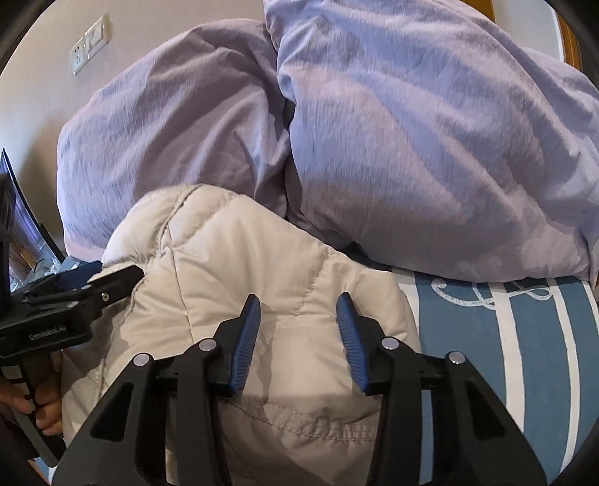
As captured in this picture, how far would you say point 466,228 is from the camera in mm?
170

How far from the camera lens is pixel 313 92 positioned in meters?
0.17

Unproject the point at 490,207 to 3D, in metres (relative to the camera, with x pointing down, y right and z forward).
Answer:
(-0.033, 0.170, 0.151)

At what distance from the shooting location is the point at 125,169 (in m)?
0.22

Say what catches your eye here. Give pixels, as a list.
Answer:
- sheet (505, 343)
- wall socket (87, 43)

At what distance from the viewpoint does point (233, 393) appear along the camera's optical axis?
0.06 metres

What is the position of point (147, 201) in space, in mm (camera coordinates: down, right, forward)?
(-39, -137, 175)

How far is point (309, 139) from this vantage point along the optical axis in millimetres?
195

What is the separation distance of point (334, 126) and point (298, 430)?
206 mm

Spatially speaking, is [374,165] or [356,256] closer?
[374,165]

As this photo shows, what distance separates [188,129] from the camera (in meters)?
0.23

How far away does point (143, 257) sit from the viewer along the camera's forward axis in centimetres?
13.9

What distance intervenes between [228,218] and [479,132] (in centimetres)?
20.3

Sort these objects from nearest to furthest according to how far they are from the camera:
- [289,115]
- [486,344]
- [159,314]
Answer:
[159,314]
[486,344]
[289,115]

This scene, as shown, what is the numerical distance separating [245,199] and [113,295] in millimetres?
111

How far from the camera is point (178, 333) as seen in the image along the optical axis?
98 millimetres

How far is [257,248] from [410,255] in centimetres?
16.5

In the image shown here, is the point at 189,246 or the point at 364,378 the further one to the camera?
the point at 189,246
